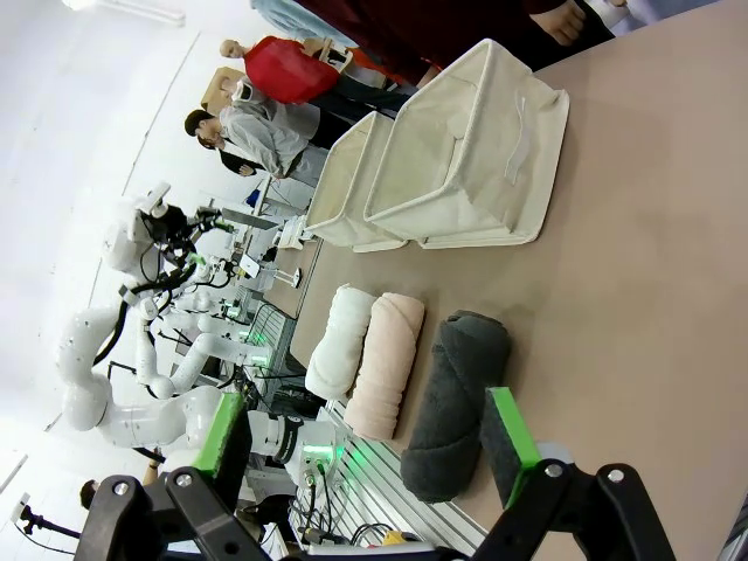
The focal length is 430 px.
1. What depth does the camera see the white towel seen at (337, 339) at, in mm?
Roughly 757 millimetres.
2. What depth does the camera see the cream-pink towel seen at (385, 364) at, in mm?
Roughly 593 millimetres.
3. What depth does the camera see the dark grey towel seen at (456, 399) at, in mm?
Roughly 417 millimetres.
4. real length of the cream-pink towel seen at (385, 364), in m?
close to 0.212 metres
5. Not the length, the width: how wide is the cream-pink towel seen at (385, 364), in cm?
Around 7.0 centimetres, I'd say.
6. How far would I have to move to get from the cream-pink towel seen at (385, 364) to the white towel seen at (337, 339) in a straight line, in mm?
Looks like 184 millimetres.
